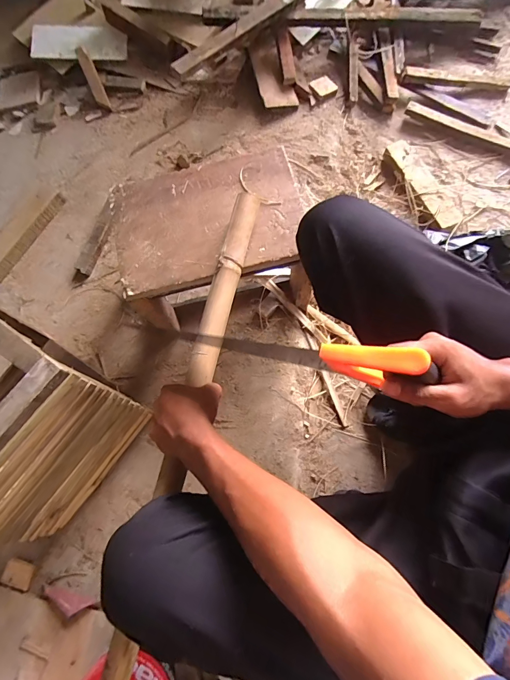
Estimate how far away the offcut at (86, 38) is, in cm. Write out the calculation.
Opposite edges: (30, 43), (127, 43)
True size ≈ 27.3 cm
Size in pixels = 127 − 30 = 97 px
Focal length ≈ 360 px
Depth = focal length × true size / size in pixels = 360 × 27.3 / 97 = 101.3 cm
